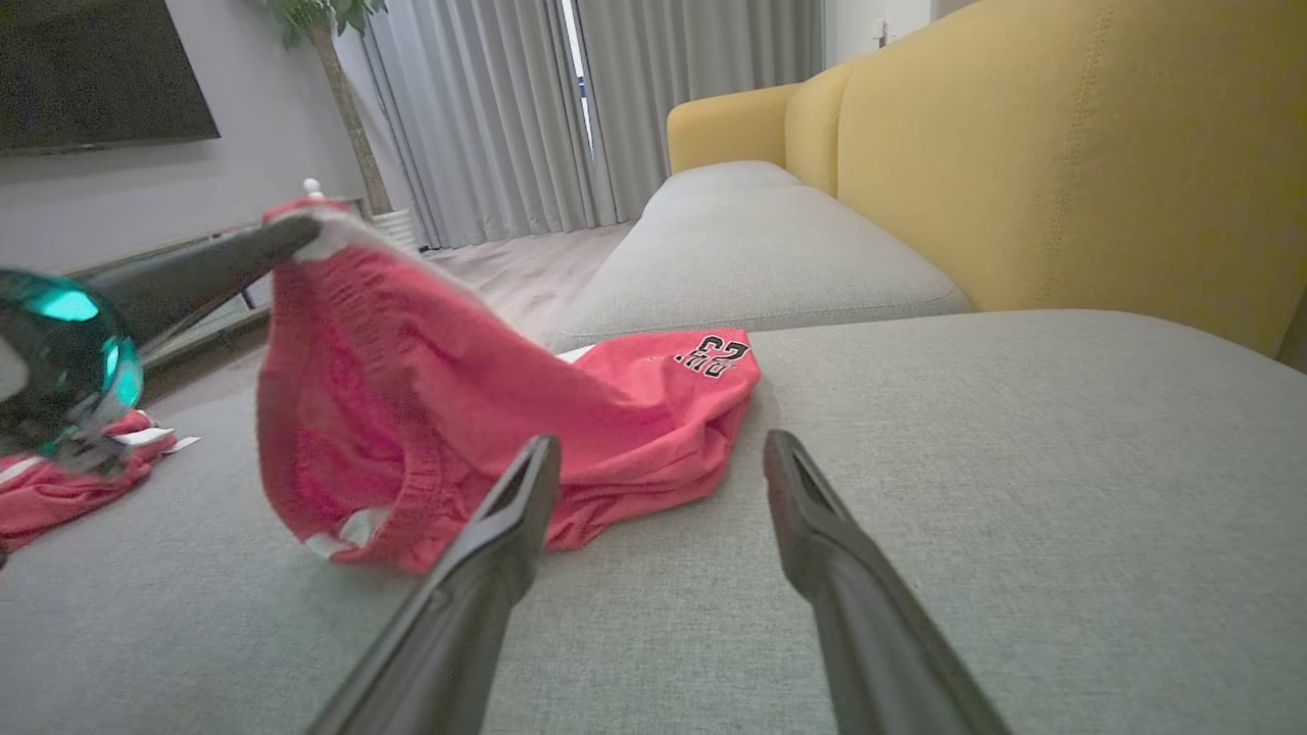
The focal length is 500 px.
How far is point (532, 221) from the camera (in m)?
3.789
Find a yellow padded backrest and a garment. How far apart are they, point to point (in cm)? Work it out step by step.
Yellow padded backrest: pixel (1073, 131), depth ≈ 47.7 cm
Garment: pixel (410, 391), depth ≈ 22.6 cm
Offset in the image plane ≈ 58.7 cm
Depth offset = 47.7 − 22.6 = 25.1 cm
Straight-line distance = √(offset in the image plane² + depth offset²) = √(58.7² + 25.1²) = 63.8 cm
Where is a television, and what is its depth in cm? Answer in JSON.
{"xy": [110, 78], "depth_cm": 179.7}
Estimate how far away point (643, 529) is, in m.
0.248
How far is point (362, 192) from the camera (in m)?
3.254
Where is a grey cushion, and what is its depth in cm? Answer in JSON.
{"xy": [1059, 452], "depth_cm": 25.6}
